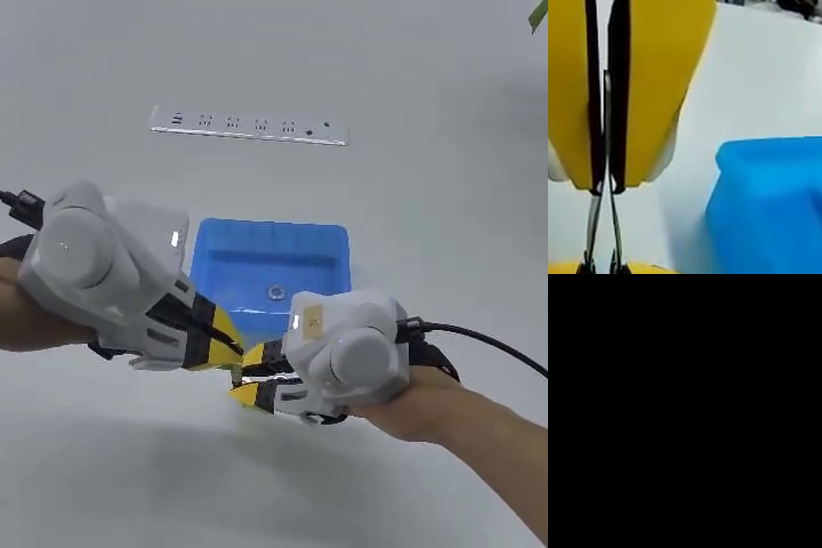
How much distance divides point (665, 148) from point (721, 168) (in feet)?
0.31

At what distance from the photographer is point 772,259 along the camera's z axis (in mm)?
113

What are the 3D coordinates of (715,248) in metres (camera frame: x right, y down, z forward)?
(0.021, 0.066, 0.167)

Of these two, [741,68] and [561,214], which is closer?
[561,214]

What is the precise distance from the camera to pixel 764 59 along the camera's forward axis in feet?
1.40

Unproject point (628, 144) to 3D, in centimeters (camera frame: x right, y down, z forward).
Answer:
(-1.2, 0.1, 6.0)

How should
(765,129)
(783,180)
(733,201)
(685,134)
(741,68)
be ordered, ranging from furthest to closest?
(741,68), (765,129), (685,134), (783,180), (733,201)

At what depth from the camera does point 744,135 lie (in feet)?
0.86

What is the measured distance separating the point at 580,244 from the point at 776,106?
25.4 centimetres

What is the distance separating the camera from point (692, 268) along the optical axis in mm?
155

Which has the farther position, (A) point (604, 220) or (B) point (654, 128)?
(A) point (604, 220)

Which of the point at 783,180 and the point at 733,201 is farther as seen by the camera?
the point at 783,180

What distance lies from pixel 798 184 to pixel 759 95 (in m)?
0.15

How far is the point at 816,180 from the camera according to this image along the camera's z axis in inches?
8.39

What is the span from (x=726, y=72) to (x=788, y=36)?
0.963 ft

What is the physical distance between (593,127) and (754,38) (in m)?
0.50

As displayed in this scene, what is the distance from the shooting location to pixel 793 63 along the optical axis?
446mm

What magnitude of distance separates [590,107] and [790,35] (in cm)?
61.6

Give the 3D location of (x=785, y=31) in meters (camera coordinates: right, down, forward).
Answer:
(0.233, -0.225, 0.598)

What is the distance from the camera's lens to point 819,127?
1.015 feet

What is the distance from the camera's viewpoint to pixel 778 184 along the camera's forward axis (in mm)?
196

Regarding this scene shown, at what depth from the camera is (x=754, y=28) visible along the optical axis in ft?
1.82

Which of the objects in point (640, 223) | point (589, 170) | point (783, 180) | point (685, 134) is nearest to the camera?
point (589, 170)
